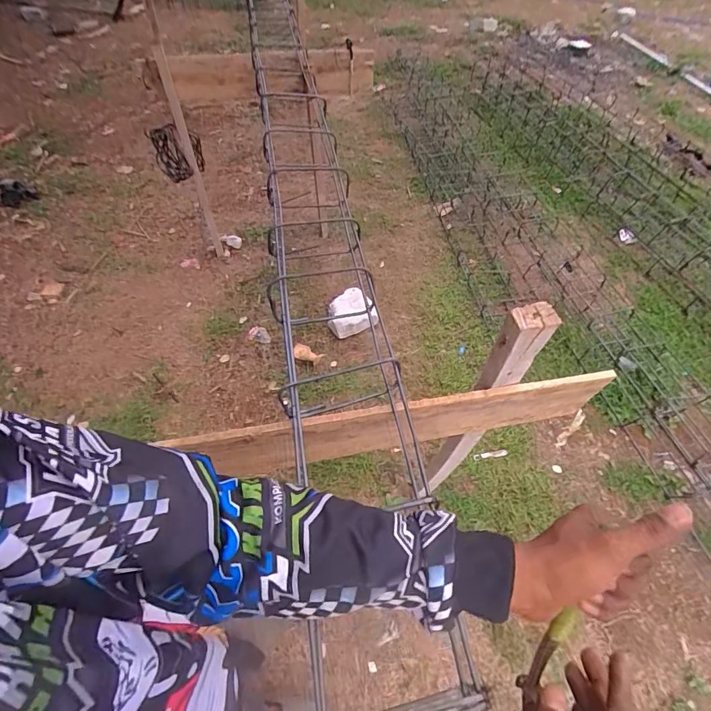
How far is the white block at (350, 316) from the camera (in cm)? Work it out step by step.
Opposite edges: (328, 325), (372, 301)
True size ≈ 22.4 cm
Apparent size = √((372 - 328)² + (325 - 301)²) = 50 px
Focal length ≈ 410 px
Distance = focal length · true size / apparent size = 410 · 22.4 / 50 = 183.7 cm
